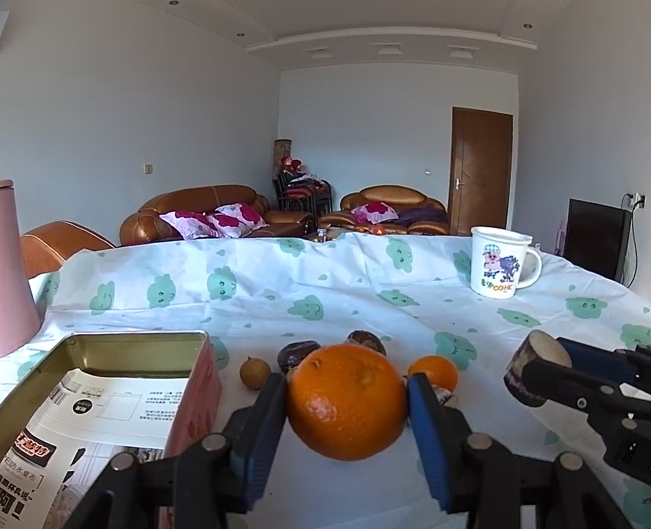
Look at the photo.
Q1. Where in the image can you see an open pink tin?
A1. (93, 359)

Q2. What distance separates pixel (563, 182) from the camera? Report lengths in cm.
A2. ~250 cm

Q3. depth from camera for pixel (237, 229)
Report lengths in cm.
A3. ~283 cm

